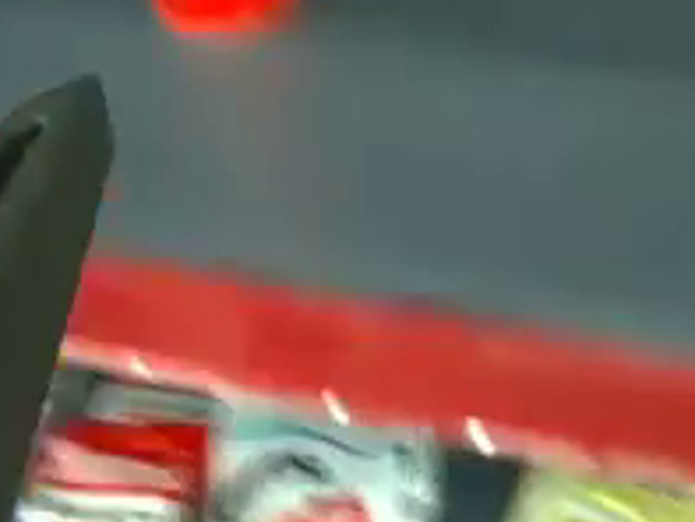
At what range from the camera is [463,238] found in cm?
39.7

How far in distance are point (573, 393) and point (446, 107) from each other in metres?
0.138

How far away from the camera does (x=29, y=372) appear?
114 mm

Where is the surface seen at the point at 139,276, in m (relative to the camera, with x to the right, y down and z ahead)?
(-0.067, 0.005, 0.412)

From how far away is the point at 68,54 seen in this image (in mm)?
514

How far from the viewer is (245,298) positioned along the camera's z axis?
39.9 cm

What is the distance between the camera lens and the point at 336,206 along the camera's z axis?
41.9cm

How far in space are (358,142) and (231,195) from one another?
5.2 cm

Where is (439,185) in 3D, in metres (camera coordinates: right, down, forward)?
(0.035, -0.027, 0.420)

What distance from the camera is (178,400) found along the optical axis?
87.1cm

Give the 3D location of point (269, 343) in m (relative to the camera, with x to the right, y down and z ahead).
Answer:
(-0.023, 0.027, 0.401)

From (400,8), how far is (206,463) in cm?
40.1

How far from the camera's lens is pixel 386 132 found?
44.8 cm

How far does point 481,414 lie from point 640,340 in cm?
5.8

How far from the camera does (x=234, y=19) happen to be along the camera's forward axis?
0.510m

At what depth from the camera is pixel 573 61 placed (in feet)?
1.536

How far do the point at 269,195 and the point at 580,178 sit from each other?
0.364ft
